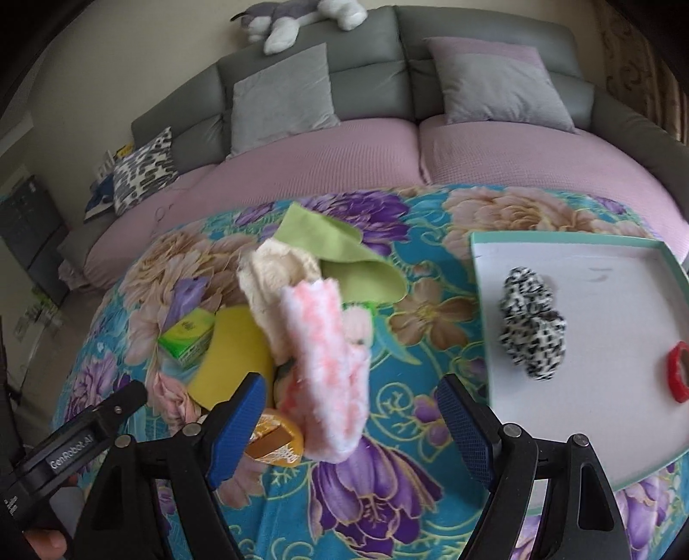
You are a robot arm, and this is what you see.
Camera distance of the spot at pixel (413, 146)?
22 in.
Not the pixel distance, the real one: how far is the spot at pixel (538, 443) from the spot at pixel (377, 337)?
6 in.
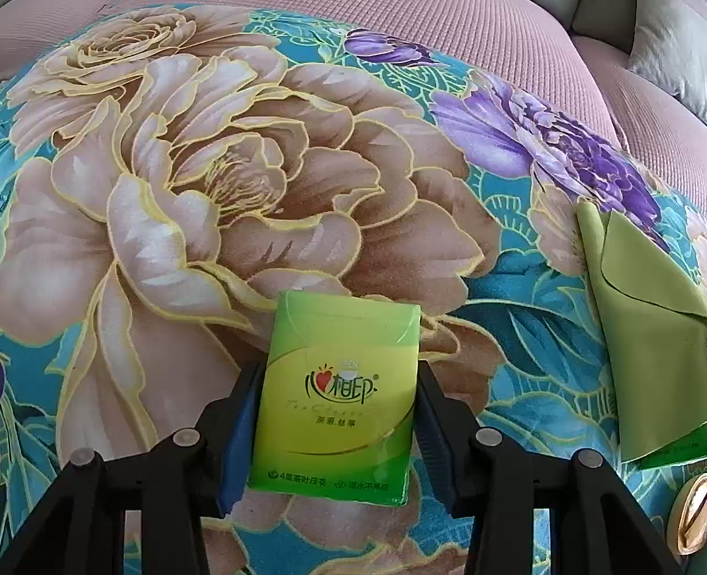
Camera distance of the spot at pixel (507, 3)?
15 in.
Not the pixel distance, the real one: how far is the spot at pixel (175, 389) from the spot at pixel (507, 3)?
24 in.
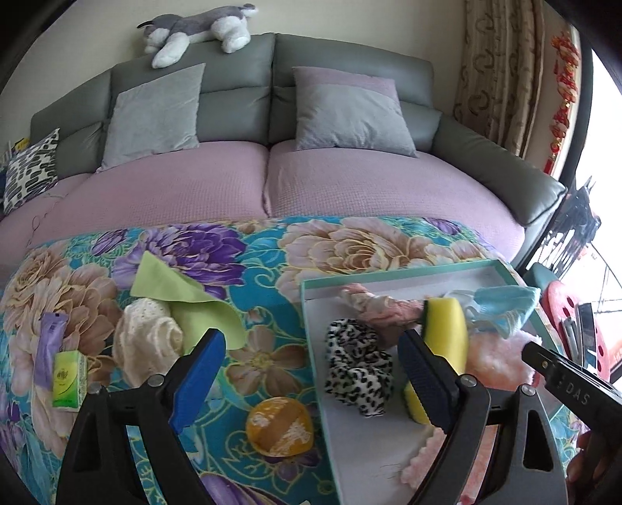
Camera distance of the spot at pixel (395, 232)?
14 in.
Not the pixel distance, the real one: how far is the spot at pixel (422, 444) from the spot at pixel (462, 326)?
4 in.
